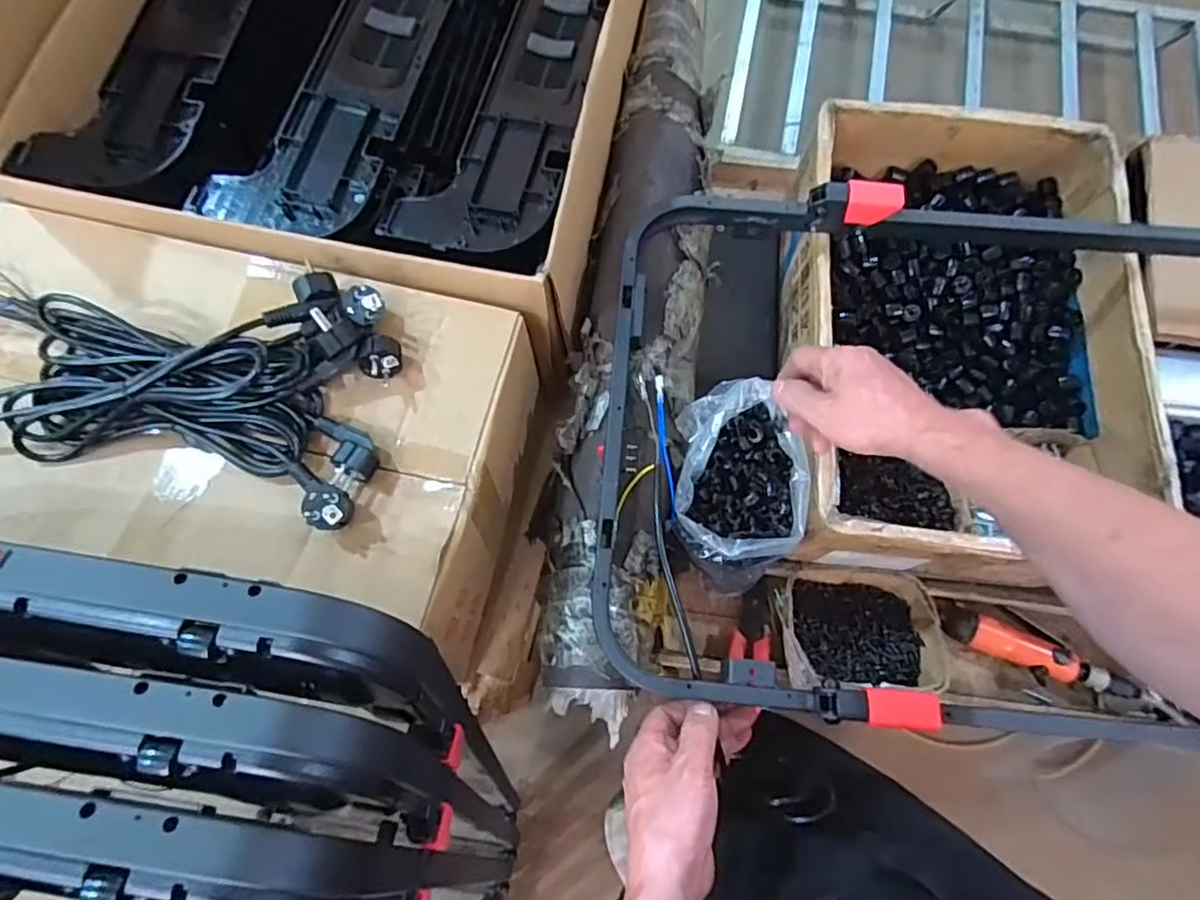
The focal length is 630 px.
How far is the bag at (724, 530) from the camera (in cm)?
67.5
